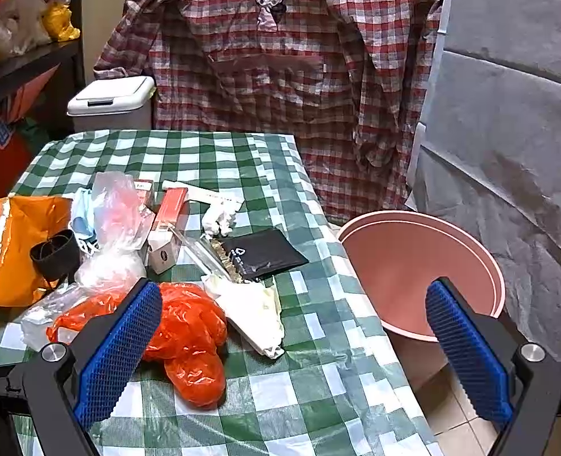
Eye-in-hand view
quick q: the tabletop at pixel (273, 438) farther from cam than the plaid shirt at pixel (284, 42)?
No.
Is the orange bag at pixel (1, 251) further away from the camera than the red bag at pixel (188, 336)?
Yes.
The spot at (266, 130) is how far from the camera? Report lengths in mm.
Its depth is about 918 mm.
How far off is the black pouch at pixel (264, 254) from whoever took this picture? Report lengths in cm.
37.5 cm, roughly.
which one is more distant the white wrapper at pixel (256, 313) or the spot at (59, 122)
The spot at (59, 122), by depth.
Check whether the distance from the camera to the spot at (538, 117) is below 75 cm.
Yes.
